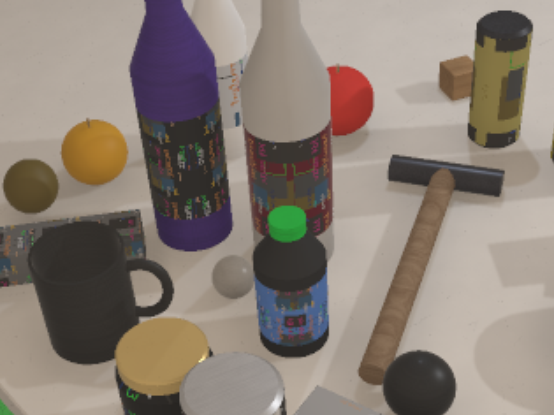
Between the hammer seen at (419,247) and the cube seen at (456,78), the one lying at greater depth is the cube.
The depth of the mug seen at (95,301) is 83.5 cm.
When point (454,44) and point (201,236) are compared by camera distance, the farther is point (454,44).
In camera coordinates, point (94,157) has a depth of 103.9 cm.
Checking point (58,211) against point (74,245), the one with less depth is point (74,245).
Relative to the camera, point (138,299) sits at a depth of 93.9 cm.
